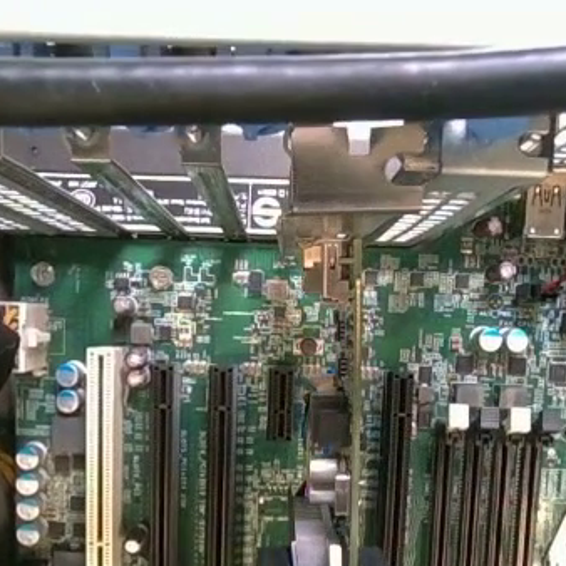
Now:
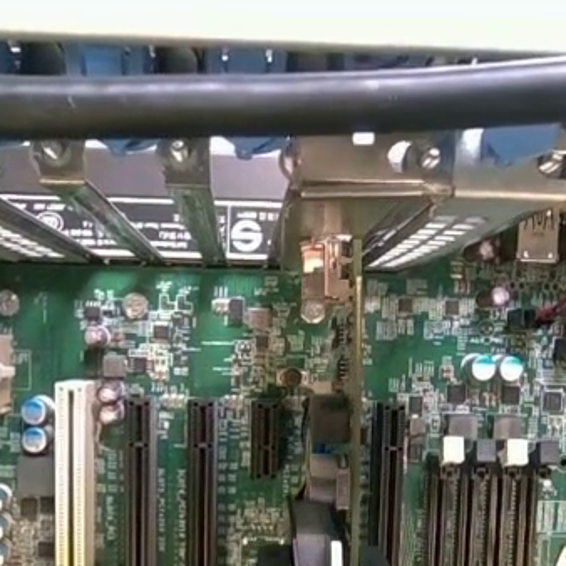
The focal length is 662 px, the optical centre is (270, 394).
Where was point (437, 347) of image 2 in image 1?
[447, 319]
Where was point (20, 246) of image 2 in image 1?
[56, 221]
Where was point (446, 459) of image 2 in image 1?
[452, 426]
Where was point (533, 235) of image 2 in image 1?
[540, 211]
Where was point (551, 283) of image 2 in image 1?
[559, 259]
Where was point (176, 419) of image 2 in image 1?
[198, 384]
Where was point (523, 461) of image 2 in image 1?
[526, 429]
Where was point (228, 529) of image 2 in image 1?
[245, 488]
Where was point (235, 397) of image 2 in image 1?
[253, 364]
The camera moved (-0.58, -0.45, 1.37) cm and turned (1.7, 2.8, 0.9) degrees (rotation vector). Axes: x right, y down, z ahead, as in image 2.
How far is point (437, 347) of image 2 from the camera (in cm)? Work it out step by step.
Match in image 1: (447, 319)
Lens distortion: small
Without the rotation = (447, 319) rotated by (-1.7, -2.8, -0.9) degrees = (411, 337)
Parallax in x = 411 - 437 = -26 px
Pixels from centre = 411 - 270 = 141 px
Depth = (focal length · move right - pixels from centre · move ahead) / parallax = (662 · (-0.58) - 141 · 1.37) / (-26) = (-383.96 - 193.17) / (-26) = -577.13 / (-26) = 22.2 cm
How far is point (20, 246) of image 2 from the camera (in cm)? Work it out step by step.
Match in image 1: (56, 221)
Lens distortion: small
Without the rotation = (56, 221) rotated by (-1.7, -2.8, -0.9) degrees = (19, 243)
Parallax in y = 243 - 246 = -3 px, too small to triangulate
Depth by eye ≈ 17.9 cm
